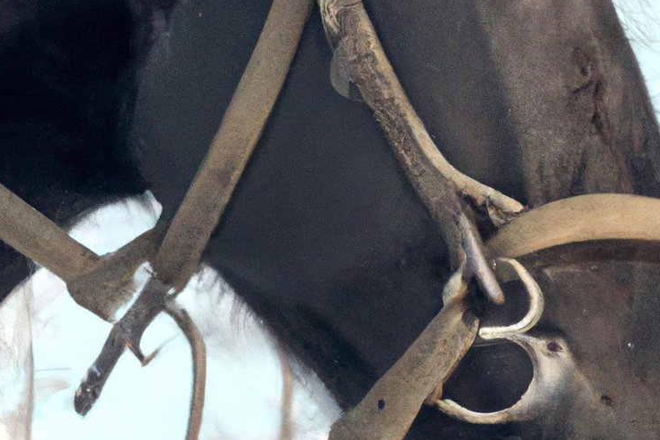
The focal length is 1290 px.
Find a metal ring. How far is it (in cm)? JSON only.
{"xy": [537, 390], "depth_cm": 77.3}
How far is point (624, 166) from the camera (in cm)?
82.6
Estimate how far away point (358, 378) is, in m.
0.856
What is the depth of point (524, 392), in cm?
77.9
